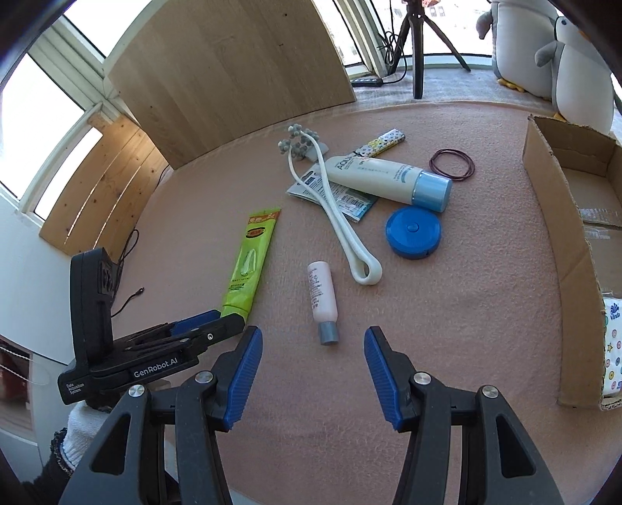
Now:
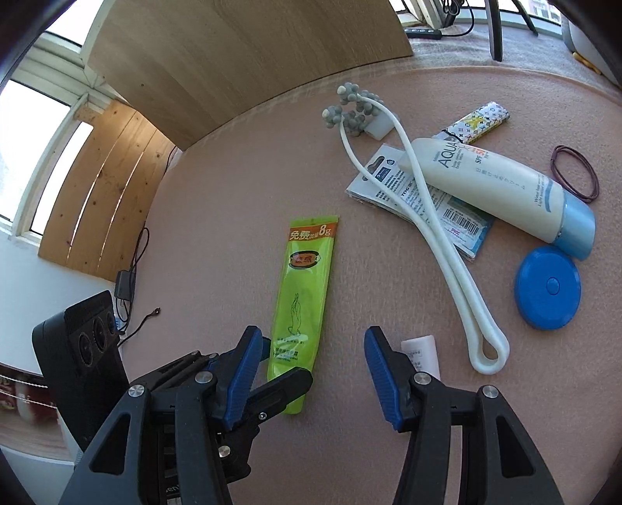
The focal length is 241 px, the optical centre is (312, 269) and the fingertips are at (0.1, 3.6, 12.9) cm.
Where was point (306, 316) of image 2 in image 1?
[252, 264]
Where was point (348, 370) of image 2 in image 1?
[277, 297]
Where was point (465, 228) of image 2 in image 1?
[354, 204]
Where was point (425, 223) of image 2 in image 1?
[326, 203]
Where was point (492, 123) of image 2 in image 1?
[389, 143]
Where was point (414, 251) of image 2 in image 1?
[323, 222]
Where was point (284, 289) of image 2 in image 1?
[241, 250]
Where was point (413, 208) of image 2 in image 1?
[320, 195]
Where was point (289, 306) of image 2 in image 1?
[242, 259]
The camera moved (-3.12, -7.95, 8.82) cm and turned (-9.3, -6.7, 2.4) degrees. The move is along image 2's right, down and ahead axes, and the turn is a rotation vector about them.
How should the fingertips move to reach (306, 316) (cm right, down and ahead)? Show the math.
Match in image 1: (252, 264)
Lens distortion: small
Without the rotation = (252, 264) rotated by (9.3, 6.7, -2.4) degrees = (280, 227)
Disparity in y = 227 − 316 = -89 px
Pixels from centre = 227 − 269 = -42 px
Depth = (focal length × move down − pixels from centre × move ahead) ÷ disparity = (241 × (-7.95) − (-42) × 8.82) ÷ (-89) = (-1915.95 − (-370.44)) ÷ (-89) = -1545.51 ÷ (-89) = 17.4 cm
Right of the camera = (x − centre x) × depth ÷ focal length = (306 − 312) × 17.4 ÷ 241 = -0.4 cm
Down from the camera = (y − centre y) × depth ÷ focal length = (316 − 269) × 17.4 ÷ 241 = 3.4 cm
Offset = (right, down, depth) − fingertips = (-0.4, 3.4, 17.4) − (0.1, 3.6, 12.9) = (-0.5, -0.2, 4.5) cm
Between the fingers? no
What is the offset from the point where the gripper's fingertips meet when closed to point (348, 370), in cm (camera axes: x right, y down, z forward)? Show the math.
Match in image 1: (277, 297)
Lens distortion: small
Without the rotation = (277, 297) rotated by (9.3, 6.7, -2.4) degrees = (306, 258)
Disparity in y = 258 − 370 = -112 px
Pixels from centre = 258 − 269 = -11 px
Depth = (focal length × move down − pixels from centre × move ahead) ÷ disparity = (241 × (-7.95) − (-11) × 8.82) ÷ (-112) = (-1915.95 − (-97.02)) ÷ (-112) = -1818.93 ÷ (-112) = 16.2 cm
Right of the camera ≈ 2.6 cm
Down from the camera ≈ 7.3 cm
Offset = (right, down, depth) − fingertips = (2.6, 7.3, 16.2) − (0.1, 3.6, 12.9) = (2.5, 3.7, 3.3) cm
Between the fingers? no
